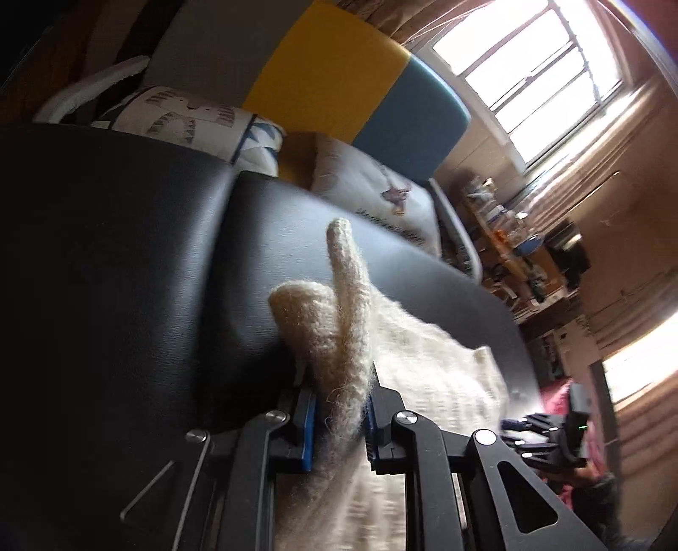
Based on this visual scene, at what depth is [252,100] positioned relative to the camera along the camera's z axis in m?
0.57

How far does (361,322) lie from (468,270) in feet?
2.44

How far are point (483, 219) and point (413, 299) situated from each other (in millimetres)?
1092

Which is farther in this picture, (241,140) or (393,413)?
(241,140)

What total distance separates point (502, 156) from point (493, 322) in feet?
3.90

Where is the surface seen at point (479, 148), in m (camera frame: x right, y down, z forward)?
(0.753, -0.798, 1.080)

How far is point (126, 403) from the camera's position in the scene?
120 millimetres

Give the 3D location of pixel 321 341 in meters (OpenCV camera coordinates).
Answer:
(-0.007, 0.019, 0.114)

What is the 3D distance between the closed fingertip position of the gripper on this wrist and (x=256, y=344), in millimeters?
99

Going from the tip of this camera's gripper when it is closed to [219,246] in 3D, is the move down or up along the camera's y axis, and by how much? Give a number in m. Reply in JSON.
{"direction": "up", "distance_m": 0.083}

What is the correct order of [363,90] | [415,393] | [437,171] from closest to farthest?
1. [415,393]
2. [363,90]
3. [437,171]

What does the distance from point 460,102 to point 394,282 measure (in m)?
0.91

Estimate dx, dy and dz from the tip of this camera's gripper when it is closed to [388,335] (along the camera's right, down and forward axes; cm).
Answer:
(5.4, 0.7, 14.4)

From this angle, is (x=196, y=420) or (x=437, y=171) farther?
(x=437, y=171)

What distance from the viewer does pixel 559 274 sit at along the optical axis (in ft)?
5.21

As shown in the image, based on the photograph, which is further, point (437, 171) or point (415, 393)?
point (437, 171)

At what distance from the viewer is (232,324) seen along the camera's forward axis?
200mm

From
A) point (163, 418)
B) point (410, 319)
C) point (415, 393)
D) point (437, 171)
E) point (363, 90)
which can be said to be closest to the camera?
point (163, 418)

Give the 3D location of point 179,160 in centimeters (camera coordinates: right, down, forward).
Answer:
(-19.5, -16.7, 24.3)

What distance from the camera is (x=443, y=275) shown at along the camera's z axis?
0.49 metres

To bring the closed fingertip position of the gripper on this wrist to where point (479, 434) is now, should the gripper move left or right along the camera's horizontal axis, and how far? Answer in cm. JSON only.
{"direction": "right", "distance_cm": 4.5}

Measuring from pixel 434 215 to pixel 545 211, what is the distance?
103.3 centimetres

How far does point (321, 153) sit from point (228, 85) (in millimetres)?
367

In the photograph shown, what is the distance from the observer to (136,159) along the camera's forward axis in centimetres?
20.5

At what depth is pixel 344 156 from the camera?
26.51 inches

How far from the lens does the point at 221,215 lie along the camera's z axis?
252 millimetres

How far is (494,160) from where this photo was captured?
1144 mm
